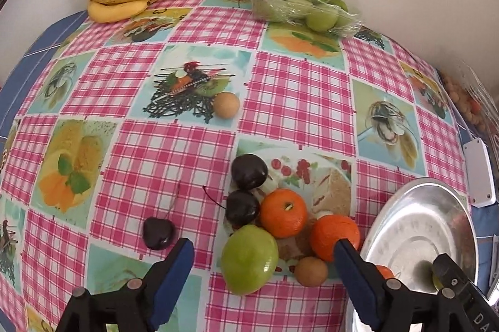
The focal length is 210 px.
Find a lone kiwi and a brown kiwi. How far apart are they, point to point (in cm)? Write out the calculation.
Lone kiwi: pixel (226, 104), depth ≈ 18.0 cm
Brown kiwi: pixel (311, 271), depth ≈ 14.9 cm
Gap in the image plane ≈ 15.5 cm
Depth gap = 18.0 - 14.9 = 3.1 cm
Straight-line distance = √(gap in the image plane² + depth gap²) = √(15.5² + 3.1²) = 15.8 cm
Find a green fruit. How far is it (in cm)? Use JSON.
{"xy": [250, 264], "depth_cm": 13.4}
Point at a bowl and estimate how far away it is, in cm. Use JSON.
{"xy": [436, 197], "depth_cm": 18.6}
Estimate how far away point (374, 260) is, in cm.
17.7
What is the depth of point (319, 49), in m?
0.25
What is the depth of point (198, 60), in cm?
21.4
